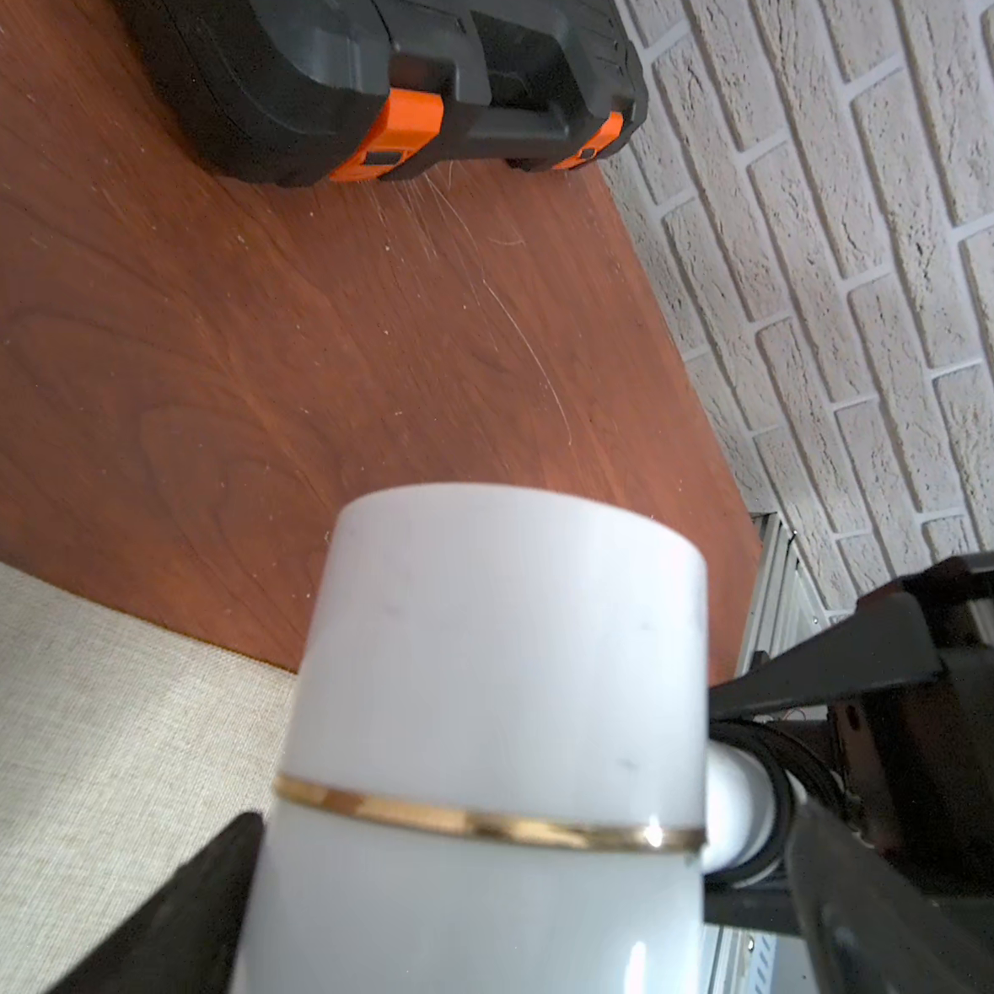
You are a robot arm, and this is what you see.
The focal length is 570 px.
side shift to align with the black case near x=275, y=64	8.8 centimetres to the left
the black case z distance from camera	19.0 centimetres
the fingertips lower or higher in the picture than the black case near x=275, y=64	lower
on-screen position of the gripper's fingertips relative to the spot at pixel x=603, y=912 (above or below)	above
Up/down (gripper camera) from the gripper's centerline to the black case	up
